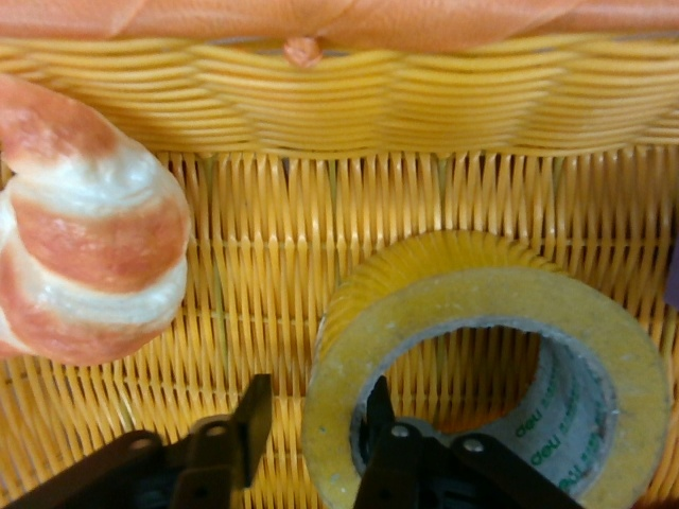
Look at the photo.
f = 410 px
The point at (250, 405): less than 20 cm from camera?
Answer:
yes
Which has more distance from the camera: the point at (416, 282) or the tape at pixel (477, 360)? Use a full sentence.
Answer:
In terms of distance to the camera, between the tape at pixel (477, 360) and the point at (416, 282) the larger belongs to the tape at pixel (477, 360).
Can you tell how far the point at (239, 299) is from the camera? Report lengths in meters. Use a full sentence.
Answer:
From where the picture was taken, the point at (239, 299) is about 0.171 m away.
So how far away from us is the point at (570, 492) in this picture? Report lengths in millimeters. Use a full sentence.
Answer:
Relative to the camera, the point at (570, 492) sits at a depth of 141 mm.
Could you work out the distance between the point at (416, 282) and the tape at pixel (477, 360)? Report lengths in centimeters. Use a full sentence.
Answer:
The point at (416, 282) and the tape at pixel (477, 360) sit about 7.8 cm from each other.
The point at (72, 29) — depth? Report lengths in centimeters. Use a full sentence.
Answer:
From the lens, the point at (72, 29) is about 9.2 cm away.
